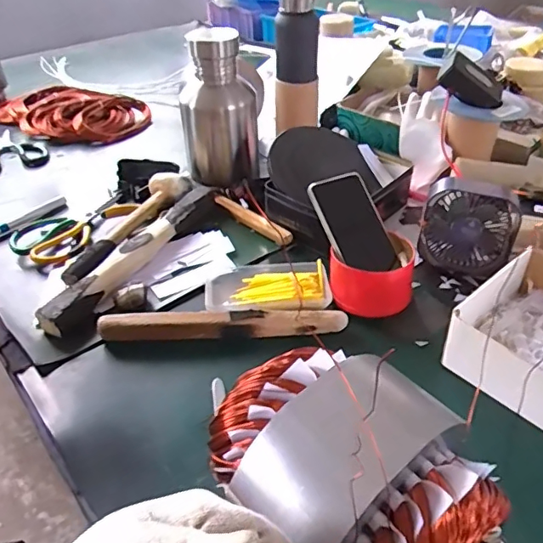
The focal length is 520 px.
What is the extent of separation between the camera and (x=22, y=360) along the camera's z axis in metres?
0.601

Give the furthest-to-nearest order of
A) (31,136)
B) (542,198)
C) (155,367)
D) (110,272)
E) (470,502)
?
(31,136) → (542,198) → (110,272) → (155,367) → (470,502)

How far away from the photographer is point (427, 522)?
0.851 feet

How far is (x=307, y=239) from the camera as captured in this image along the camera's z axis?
74.7 centimetres

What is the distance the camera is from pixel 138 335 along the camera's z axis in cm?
60.9

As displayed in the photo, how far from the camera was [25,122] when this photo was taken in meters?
1.089

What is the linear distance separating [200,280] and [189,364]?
0.130m

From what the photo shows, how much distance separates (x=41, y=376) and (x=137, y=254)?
0.194 metres

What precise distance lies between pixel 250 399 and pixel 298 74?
737 mm

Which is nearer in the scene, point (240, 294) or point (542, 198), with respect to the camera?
point (240, 294)

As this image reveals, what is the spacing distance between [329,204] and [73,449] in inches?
15.81

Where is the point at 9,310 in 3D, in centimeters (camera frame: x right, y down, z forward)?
(-32.0, 4.7, 65.7)

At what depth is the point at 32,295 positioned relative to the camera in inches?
27.02

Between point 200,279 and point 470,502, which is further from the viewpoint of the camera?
point 200,279

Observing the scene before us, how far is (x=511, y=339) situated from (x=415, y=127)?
46.3 centimetres

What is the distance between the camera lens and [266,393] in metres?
0.329

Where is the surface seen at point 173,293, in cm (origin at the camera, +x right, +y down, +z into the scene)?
(-12.6, 2.8, 68.4)

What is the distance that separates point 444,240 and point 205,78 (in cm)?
43.1

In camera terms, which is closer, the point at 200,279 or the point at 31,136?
the point at 200,279

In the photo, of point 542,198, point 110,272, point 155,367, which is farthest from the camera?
point 542,198

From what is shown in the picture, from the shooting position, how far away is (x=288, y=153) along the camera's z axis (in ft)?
2.640

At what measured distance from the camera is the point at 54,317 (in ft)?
1.996

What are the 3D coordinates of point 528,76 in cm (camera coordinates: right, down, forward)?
(51.1, -38.7, 101.0)
